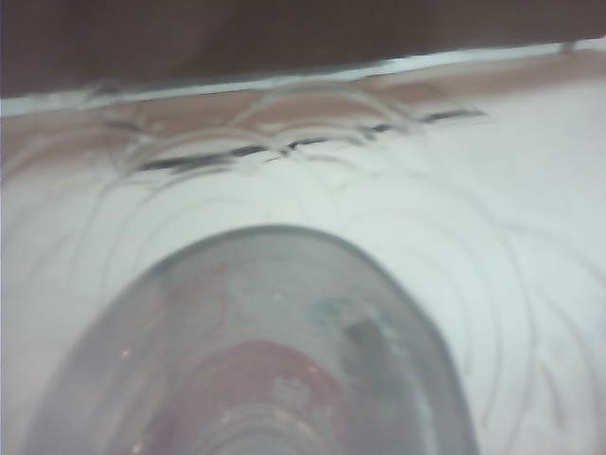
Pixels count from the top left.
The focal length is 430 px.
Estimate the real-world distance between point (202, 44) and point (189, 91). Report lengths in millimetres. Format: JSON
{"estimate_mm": 51}

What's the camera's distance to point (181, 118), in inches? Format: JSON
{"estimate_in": 16.2}

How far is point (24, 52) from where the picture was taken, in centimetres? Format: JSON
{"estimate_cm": 36.1}

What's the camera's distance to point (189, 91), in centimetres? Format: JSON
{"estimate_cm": 44.5}

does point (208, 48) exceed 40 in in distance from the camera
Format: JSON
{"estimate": false}

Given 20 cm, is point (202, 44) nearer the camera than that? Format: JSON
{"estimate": false}

